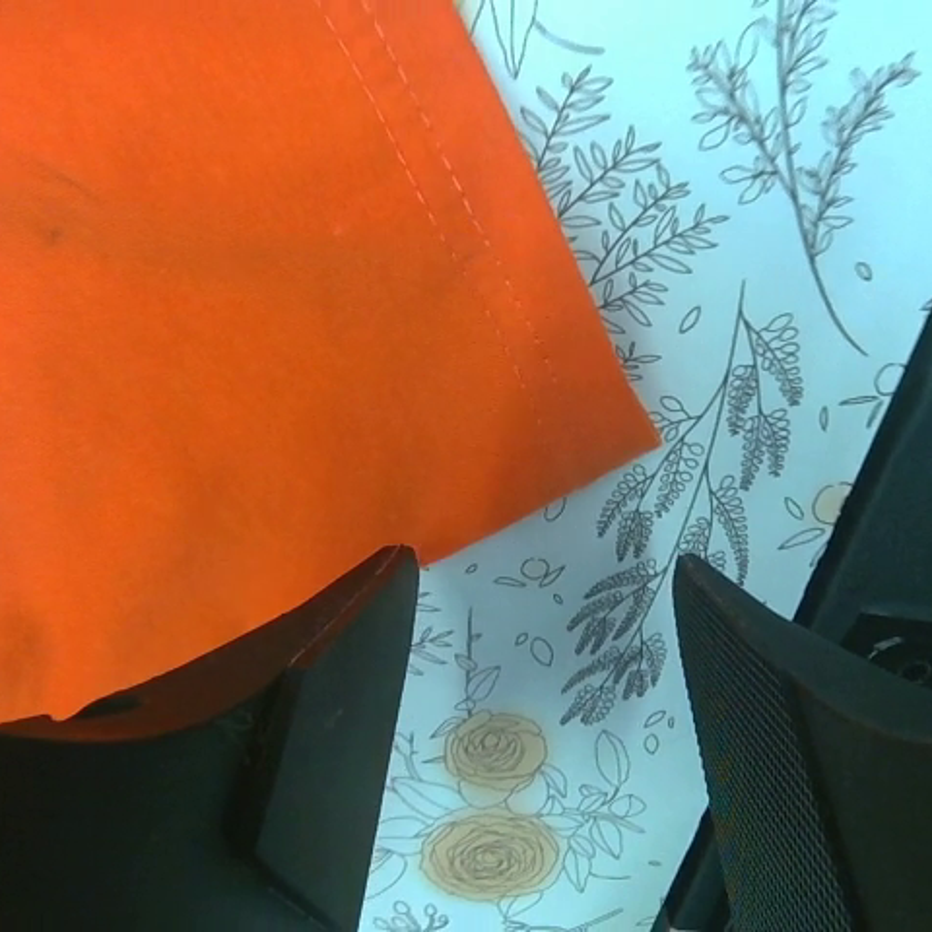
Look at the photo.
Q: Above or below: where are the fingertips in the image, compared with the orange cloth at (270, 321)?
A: Below.
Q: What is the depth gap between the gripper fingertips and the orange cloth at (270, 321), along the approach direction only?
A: About 0.03 m.
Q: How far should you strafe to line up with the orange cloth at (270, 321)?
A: Left 0.05 m.
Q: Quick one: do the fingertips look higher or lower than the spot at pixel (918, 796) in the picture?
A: Higher.
